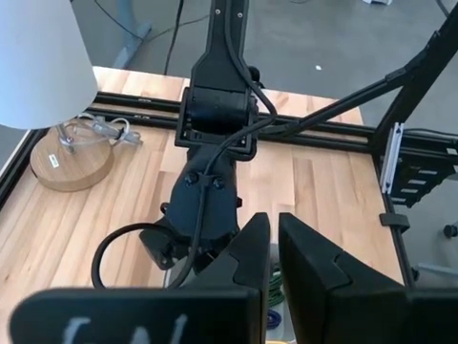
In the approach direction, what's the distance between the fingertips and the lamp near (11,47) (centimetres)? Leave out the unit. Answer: 28.2
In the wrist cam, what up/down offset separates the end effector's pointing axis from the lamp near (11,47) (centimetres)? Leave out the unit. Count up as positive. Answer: 7.3
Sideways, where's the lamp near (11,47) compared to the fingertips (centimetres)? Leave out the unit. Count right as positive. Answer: -28.1
